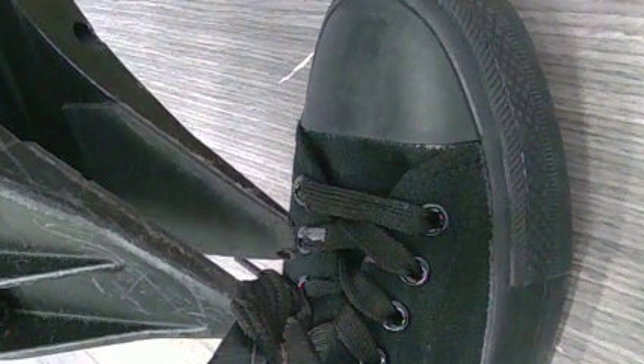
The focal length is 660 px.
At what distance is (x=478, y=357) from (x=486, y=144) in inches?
2.33

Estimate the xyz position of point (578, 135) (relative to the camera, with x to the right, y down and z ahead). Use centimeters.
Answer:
(7.3, -1.3, 19.5)

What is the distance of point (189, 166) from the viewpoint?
0.174 metres

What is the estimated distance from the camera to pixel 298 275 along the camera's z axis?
21.6cm

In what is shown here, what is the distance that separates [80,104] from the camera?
0.566 feet

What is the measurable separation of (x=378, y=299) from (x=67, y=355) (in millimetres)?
337

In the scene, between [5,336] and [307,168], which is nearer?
[5,336]

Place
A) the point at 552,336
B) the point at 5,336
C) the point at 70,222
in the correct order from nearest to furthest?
the point at 70,222, the point at 5,336, the point at 552,336

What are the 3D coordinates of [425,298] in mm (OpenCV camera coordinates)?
(30, 34, 190)

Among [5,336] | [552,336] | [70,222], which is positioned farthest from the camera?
[552,336]

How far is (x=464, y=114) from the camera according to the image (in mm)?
175

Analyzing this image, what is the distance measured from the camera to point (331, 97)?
20.0cm

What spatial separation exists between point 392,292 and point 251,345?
0.086 metres

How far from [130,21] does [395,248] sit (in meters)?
0.248

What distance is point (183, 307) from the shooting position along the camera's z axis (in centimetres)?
15.6

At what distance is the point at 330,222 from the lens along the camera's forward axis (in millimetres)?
202

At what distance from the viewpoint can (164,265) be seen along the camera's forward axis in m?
0.149

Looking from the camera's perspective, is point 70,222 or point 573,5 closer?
point 70,222

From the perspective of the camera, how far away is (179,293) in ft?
0.504

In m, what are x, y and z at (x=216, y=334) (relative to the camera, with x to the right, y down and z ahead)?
(-0.026, 0.038, 0.159)

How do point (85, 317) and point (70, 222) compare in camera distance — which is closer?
point (70, 222)

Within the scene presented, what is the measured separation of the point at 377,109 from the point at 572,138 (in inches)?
2.30

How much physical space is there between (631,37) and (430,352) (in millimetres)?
103
